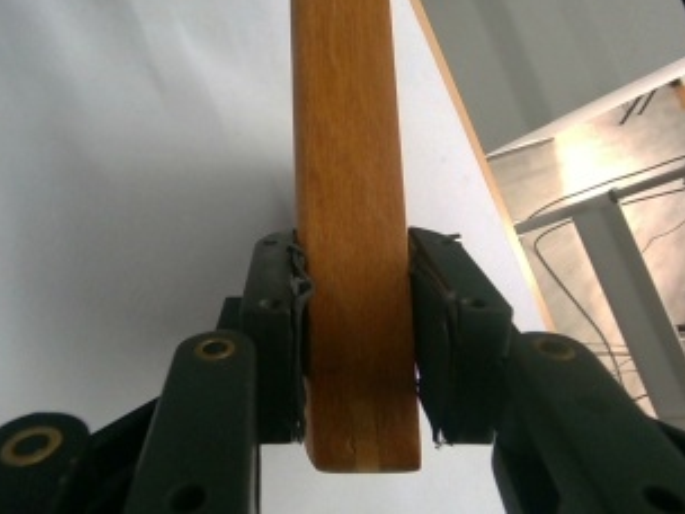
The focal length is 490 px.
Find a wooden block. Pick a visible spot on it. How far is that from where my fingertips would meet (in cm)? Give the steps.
Where the fingertips would meet: at (351, 271), depth ~ 11.2 cm
Wooden block: at (350, 210), depth ~ 9.6 cm
Ahead = object depth - fingertip depth = 9.6 - 11.2 = -1.6 cm
Right of the fingertips ~ -0.1 cm
Down from the fingertips ~ -1.3 cm
Total distance = sqrt(ahead**2 + right**2 + down**2) = sqrt((-1.6)**2 + (-0.1)**2 + (-1.3)**2) = 2.1 cm
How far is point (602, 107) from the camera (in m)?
1.665
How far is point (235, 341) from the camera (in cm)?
7.3
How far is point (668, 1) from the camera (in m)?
1.324
